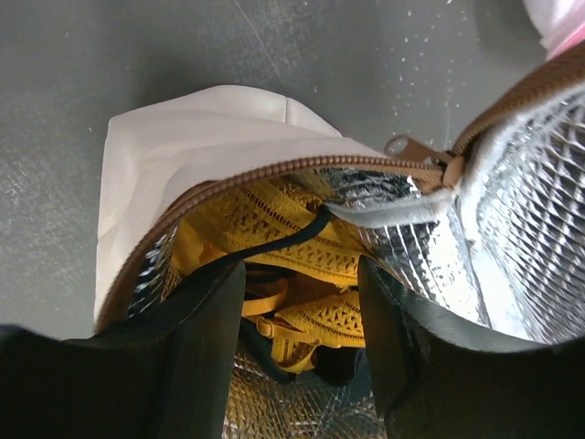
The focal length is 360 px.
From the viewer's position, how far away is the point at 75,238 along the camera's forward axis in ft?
0.70

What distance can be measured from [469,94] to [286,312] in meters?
0.22

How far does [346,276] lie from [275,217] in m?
0.05

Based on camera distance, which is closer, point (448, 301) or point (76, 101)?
point (448, 301)

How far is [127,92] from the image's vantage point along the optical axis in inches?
7.48

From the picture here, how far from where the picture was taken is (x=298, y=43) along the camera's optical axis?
0.21 m

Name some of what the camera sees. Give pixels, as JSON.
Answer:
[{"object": "yellow lace bra", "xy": [301, 247]}]

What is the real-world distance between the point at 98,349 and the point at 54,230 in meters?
0.20

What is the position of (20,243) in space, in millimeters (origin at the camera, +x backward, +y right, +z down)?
(-205, -160, 14)

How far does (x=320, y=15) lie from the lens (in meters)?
0.21

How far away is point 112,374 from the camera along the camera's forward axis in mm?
51

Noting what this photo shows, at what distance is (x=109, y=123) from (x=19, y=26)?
0.175 feet

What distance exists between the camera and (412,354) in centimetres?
7.5

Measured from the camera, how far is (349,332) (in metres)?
0.18

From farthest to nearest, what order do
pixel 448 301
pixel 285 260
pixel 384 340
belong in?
pixel 285 260 → pixel 448 301 → pixel 384 340

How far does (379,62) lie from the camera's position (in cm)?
23.4

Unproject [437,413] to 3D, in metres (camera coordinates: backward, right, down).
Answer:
(-0.066, 0.026, 0.036)
